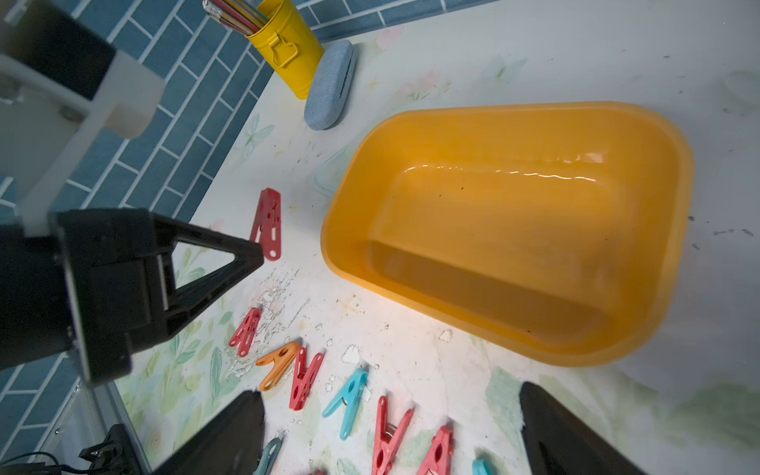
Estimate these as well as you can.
### Move the end effector until it points at the red peg at column 441, row 444 — how far in each direction, sideways and vertical in m? Use a full sentence.
For a straight-on approach to the red peg at column 441, row 444, shift the end effector 0.043 m right and 0.126 m down.

### From fingertips to the red clothespin at column 386, row 439, what's the distance in m? Use a full sentence.
From the fingertips, the distance to the red clothespin at column 386, row 439 comes to 0.163 m.

### How much does the wrist need to advance for the fingertips to be even with the red peg at column 441, row 444 in m? Use a full sentence.
The forward distance from the fingertips along the approach axis to the red peg at column 441, row 444 is 0.056 m.

